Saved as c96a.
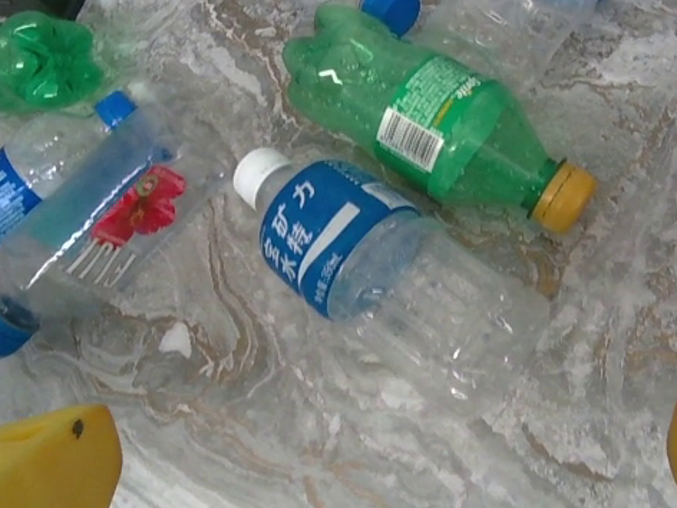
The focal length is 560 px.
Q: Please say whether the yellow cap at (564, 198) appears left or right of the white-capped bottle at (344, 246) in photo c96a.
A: Right
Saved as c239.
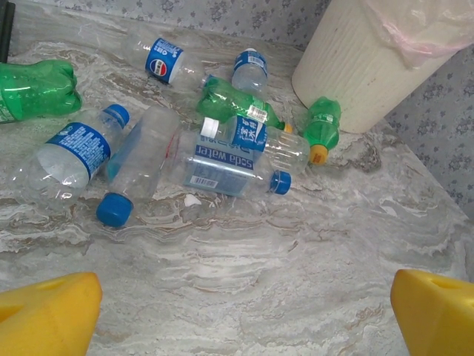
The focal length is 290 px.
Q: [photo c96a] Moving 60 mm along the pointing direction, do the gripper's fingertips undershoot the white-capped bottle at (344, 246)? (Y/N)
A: Y
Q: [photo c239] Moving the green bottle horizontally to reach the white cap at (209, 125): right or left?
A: Right
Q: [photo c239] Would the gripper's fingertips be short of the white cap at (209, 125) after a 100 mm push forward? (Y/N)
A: Y
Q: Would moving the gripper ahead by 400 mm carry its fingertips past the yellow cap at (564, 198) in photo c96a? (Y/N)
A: Y
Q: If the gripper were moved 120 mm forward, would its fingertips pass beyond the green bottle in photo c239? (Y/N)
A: N
